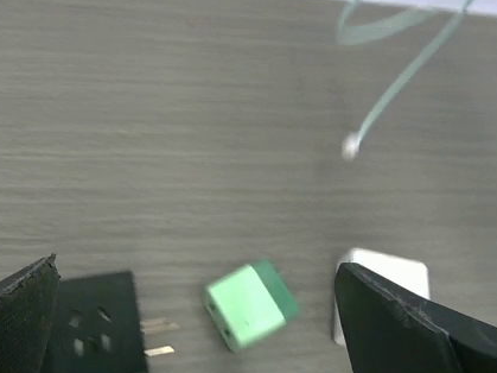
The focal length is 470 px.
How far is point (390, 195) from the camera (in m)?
0.367
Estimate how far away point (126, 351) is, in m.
0.217
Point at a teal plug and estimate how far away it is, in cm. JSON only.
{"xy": [249, 304], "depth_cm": 27.5}
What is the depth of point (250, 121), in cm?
37.9
